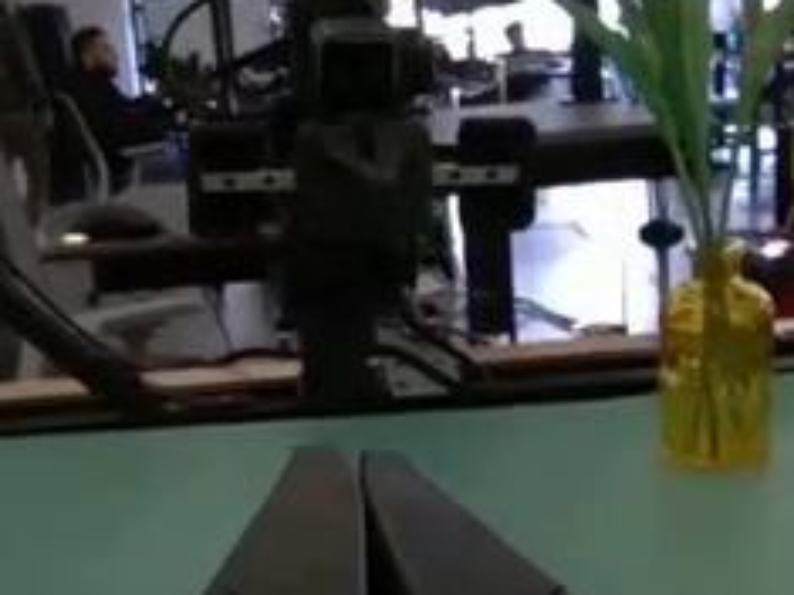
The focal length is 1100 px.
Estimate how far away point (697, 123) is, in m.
0.621
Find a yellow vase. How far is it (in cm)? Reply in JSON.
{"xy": [721, 316], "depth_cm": 61.9}
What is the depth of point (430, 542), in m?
0.084
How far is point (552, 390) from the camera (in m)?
0.761
